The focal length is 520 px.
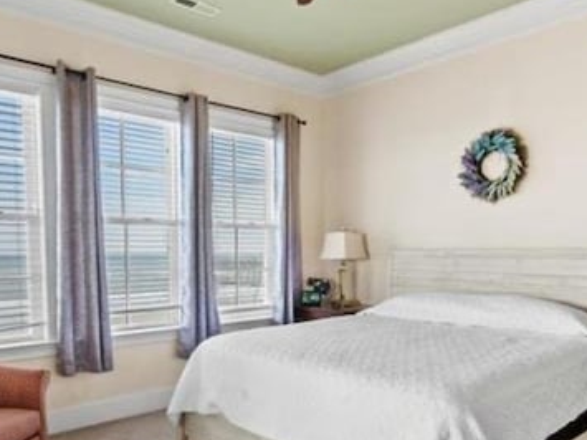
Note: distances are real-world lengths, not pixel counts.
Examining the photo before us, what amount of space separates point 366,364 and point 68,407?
2.27 metres

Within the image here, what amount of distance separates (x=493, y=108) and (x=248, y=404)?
271 cm

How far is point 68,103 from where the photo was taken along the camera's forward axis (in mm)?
3427

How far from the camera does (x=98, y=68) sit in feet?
12.0

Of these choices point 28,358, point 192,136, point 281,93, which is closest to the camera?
point 28,358

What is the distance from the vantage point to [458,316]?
334cm

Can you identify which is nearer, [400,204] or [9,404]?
[9,404]

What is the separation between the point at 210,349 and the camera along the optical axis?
9.44ft

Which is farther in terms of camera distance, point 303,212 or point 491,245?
point 303,212

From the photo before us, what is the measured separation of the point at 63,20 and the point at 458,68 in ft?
9.37

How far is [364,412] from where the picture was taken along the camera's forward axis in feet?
6.67

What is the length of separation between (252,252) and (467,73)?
2.26m

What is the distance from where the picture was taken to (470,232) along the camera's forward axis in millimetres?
3933

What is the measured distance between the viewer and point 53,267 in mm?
3426

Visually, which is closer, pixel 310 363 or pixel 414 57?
pixel 310 363

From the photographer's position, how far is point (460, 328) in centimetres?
315

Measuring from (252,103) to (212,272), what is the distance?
4.96 ft

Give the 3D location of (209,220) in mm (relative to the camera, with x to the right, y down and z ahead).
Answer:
(-660, 10, 4068)

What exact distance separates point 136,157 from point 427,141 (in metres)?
2.29

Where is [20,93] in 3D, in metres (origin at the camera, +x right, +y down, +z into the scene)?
(-1.75, -0.81, 3.34)

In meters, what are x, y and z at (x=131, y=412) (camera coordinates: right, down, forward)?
(-1.18, 1.40, 3.75)

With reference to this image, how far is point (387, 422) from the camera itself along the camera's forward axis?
1.95 metres

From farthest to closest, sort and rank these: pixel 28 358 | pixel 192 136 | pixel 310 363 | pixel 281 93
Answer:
pixel 281 93, pixel 192 136, pixel 28 358, pixel 310 363
